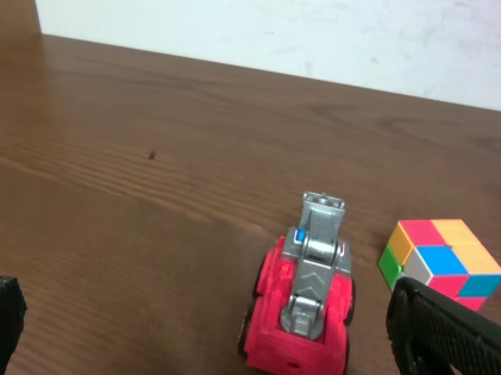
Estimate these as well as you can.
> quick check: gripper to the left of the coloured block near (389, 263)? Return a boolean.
true
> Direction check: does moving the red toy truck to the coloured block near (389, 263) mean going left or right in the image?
right
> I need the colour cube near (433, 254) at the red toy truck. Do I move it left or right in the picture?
left
